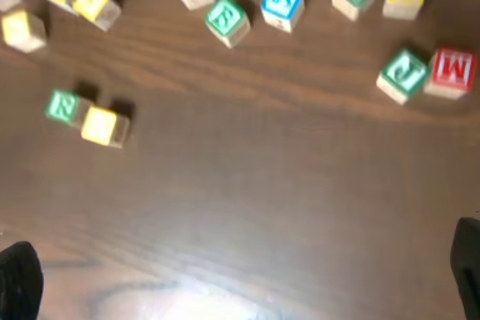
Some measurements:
width of the green-lettered cube at x=404, y=74:
38 mm.
closest to lens, the green-lettered cube at x=404, y=74 or the yellow-faced cube at x=24, y=28:
The green-lettered cube.
